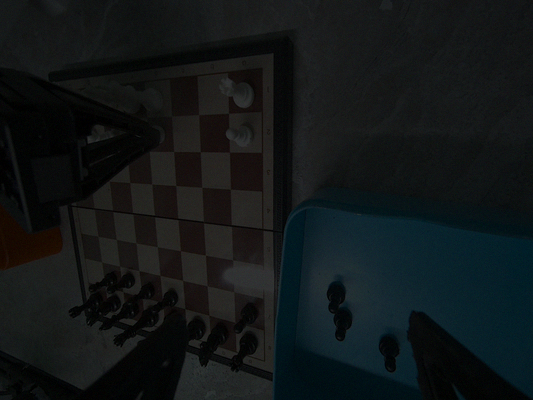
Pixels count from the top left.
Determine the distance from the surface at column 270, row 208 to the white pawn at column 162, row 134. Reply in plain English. Straight-line distance, the surface at column 270, row 208 to the white pawn at column 162, row 134: 126 mm.
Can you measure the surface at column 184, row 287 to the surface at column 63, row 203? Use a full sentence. Taking depth into account, the surface at column 184, row 287 and the surface at column 63, row 203 are 135 mm apart.
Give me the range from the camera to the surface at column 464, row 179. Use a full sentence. Relative to the camera, the surface at column 464, row 179 sits at a depth of 141 mm.
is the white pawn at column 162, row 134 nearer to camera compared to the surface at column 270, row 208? no
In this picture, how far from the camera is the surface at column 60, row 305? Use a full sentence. Relative to the camera, the surface at column 60, row 305 sits at a depth of 397 mm.
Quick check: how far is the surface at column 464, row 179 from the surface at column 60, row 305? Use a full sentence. Taking depth into account, the surface at column 464, row 179 and the surface at column 60, row 305 are 546 mm apart.
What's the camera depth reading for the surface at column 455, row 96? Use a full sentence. From where the picture was taken, the surface at column 455, row 96 is about 137 mm away.
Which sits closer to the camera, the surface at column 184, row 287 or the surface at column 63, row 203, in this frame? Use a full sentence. Measured from the camera, the closer of the surface at column 184, row 287 and the surface at column 63, row 203 is the surface at column 63, row 203.
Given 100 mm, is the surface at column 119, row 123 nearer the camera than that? no
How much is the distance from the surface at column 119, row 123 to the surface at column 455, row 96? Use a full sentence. The real-world distance between the surface at column 119, row 123 and the surface at column 455, row 96 is approximately 244 mm.
